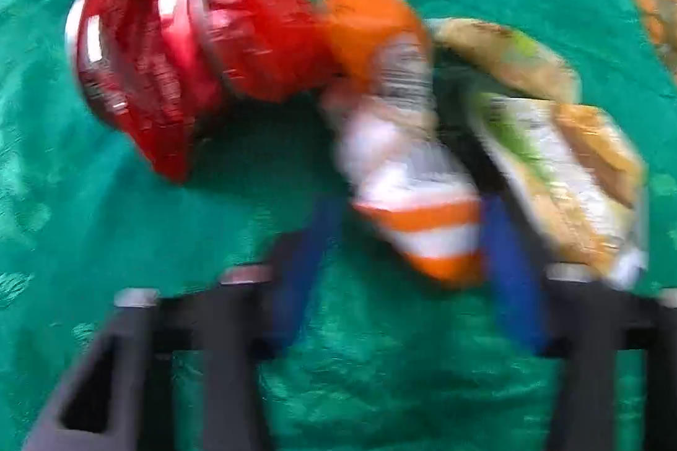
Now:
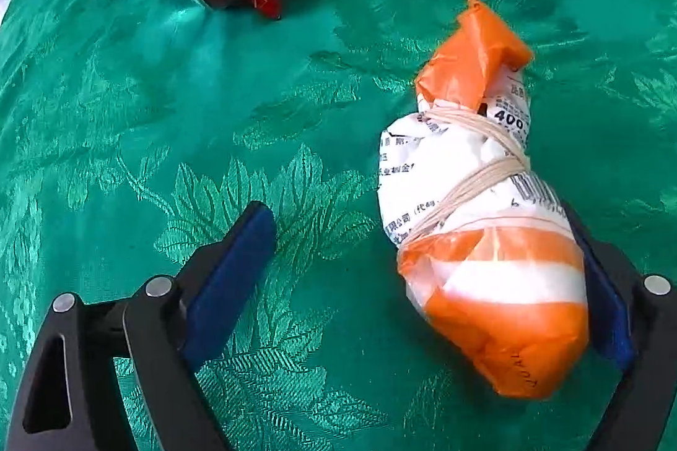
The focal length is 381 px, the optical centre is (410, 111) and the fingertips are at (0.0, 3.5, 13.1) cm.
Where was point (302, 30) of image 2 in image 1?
[203, 224]
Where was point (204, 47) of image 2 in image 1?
[94, 175]
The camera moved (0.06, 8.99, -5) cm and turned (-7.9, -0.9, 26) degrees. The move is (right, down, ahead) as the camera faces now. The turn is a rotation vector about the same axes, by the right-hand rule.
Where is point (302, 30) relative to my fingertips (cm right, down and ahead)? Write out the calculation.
Match in image 1: (203, 224)
Lens distortion: too large to triangulate
Depth by eye ≈ 16.9 cm
Right of the camera ≈ -5.0 cm
Down from the camera ≈ -3.8 cm
From the fingertips = (right, down, depth) - fingertips = (-5.0, -3.8, 16.9) - (0.0, 3.5, 13.1) = (-5.0, -7.3, 3.8) cm
Would the fingertips close on that exact spot? no
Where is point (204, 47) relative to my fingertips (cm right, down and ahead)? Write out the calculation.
Match in image 1: (94, 175)
Lens distortion: too large to triangulate
Depth by eye ≈ 16.3 cm
Right of the camera ≈ -10.0 cm
Down from the camera ≈ -3.1 cm
From the fingertips = (right, down, depth) - fingertips = (-10.0, -3.1, 16.3) - (0.0, 3.5, 13.1) = (-10.0, -6.6, 3.2) cm
Would the fingertips close on that exact spot? no
